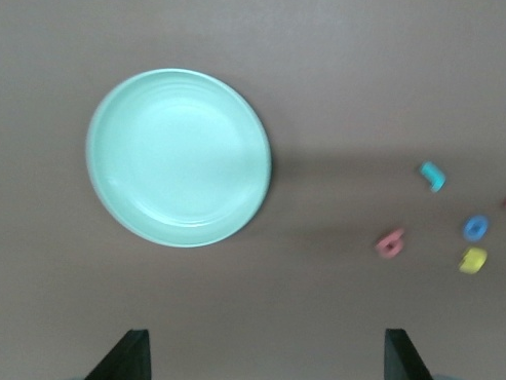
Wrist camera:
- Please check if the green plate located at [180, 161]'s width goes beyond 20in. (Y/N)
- N
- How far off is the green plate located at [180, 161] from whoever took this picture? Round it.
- 45cm
